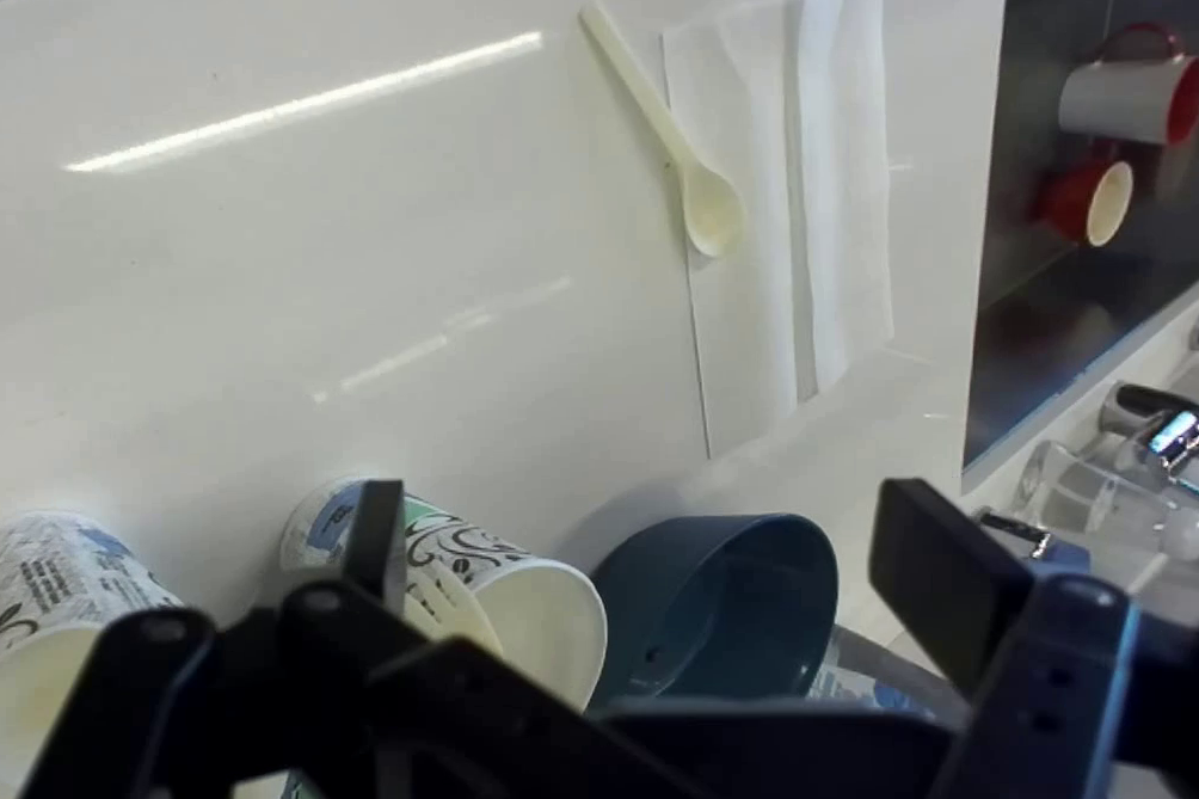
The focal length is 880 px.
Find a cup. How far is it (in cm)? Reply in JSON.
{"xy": [1087, 196], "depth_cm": 95.3}
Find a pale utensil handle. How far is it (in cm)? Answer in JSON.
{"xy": [594, 17], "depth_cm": 36.3}
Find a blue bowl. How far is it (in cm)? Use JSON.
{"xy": [720, 584], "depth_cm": 53.0}
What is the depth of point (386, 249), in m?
0.34
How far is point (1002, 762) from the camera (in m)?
0.08
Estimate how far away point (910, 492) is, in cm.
14.7
